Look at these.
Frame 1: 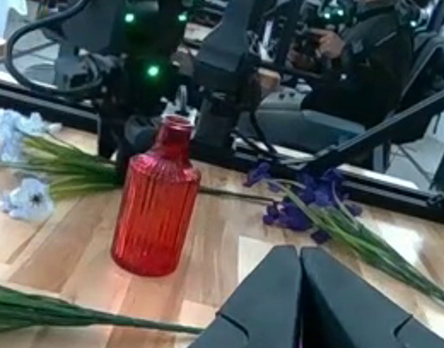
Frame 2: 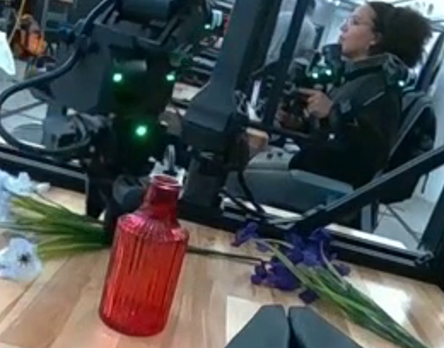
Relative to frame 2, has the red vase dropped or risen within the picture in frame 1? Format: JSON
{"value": "risen"}

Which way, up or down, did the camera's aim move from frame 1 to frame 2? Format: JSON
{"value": "up"}

